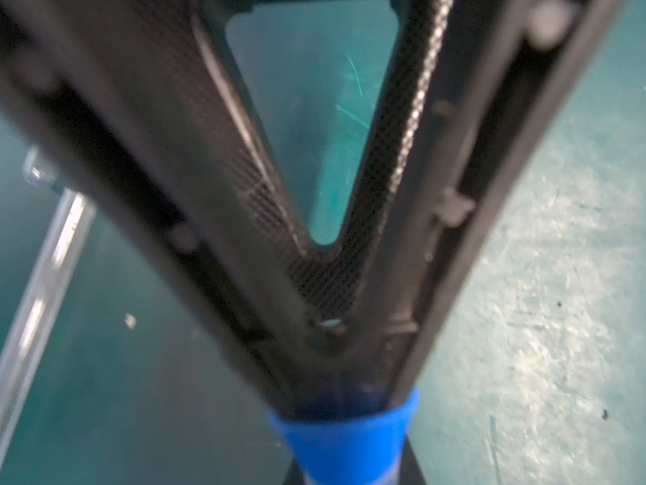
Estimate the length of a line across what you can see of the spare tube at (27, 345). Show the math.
Actual size ≈ 2.2 cm
Edge pixels: (6, 338), (43, 351)
Size in pixels = √((43 - 6)² + (351 - 338)²) = 39 px
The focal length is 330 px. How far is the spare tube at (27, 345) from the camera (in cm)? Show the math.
Distance from the camera = focal length × actual size / size in pixels = 330 × 2.2 / 39 = 18.6 cm
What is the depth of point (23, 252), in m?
0.188
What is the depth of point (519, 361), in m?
0.141
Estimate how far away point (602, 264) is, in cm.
14.2
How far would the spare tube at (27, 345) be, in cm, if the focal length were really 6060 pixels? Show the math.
Distance from the camera = focal length × actual size / size in pixels = 6060 × 2.2 / 39 = 341.8 cm
